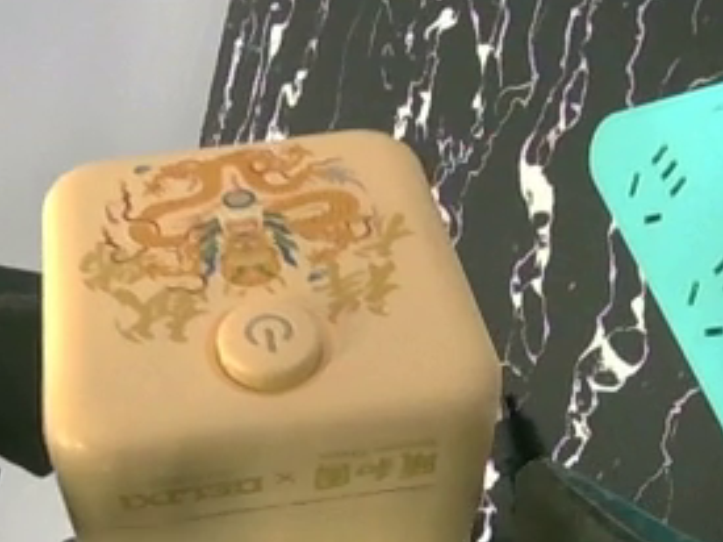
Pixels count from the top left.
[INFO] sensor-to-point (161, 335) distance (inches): 4.9
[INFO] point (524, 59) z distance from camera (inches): 16.9
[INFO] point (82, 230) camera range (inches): 5.5
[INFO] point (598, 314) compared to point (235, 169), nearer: point (235, 169)
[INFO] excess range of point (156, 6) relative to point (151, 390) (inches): 23.1
